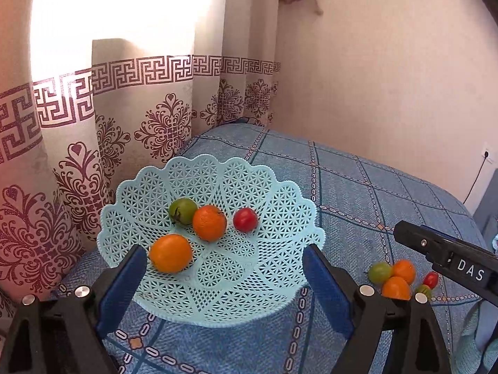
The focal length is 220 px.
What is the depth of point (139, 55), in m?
0.290
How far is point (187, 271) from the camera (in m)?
0.204
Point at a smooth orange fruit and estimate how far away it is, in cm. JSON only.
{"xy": [171, 250], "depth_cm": 19.0}
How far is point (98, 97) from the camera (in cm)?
27.5
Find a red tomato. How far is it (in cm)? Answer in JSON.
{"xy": [245, 219], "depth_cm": 24.3}
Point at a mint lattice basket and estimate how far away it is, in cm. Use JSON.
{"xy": [237, 279], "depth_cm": 20.3}
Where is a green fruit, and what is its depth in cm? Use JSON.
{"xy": [183, 208], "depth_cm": 23.5}
